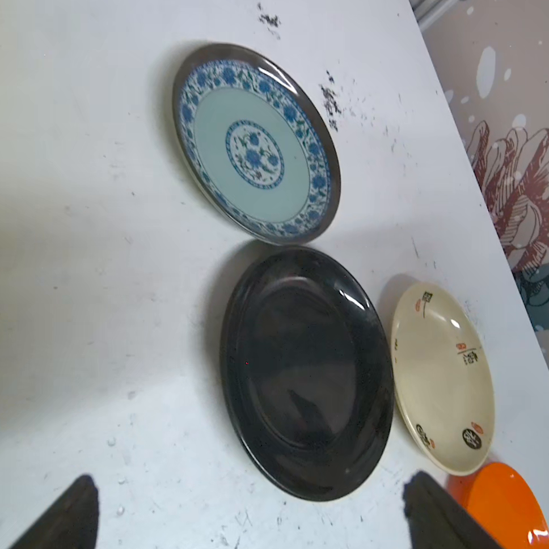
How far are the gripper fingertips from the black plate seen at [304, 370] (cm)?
16.8 cm.
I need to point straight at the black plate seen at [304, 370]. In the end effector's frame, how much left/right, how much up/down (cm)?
3.7 cm to the right, 8.4 cm down.
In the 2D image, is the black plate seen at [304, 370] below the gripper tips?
No.
